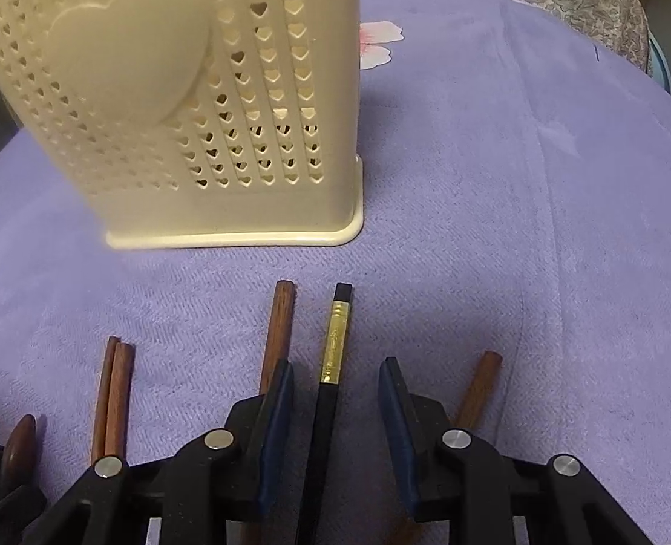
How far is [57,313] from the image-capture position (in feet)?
0.49

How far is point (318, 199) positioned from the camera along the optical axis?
5.59 inches

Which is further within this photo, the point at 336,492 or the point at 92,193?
the point at 92,193

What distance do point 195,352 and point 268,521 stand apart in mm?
70

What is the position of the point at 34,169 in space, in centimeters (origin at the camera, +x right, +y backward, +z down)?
(-24.8, -22.3, -8.6)

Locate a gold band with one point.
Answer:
(336, 344)

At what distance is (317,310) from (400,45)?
25.2 centimetres

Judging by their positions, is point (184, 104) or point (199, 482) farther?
point (184, 104)

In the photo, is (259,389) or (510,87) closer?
(259,389)

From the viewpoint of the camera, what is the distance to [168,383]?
0.13 meters

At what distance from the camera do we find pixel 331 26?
82mm

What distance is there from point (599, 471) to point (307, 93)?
16.8 cm

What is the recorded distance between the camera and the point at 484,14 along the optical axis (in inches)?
12.23

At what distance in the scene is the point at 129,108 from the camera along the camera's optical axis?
0.10 meters

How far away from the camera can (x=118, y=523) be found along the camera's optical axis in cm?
5.0

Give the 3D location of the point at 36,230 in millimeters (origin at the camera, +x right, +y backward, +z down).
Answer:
(-193, -183, -27)

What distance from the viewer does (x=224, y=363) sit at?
0.441 feet

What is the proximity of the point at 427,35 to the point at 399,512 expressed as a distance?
350 millimetres
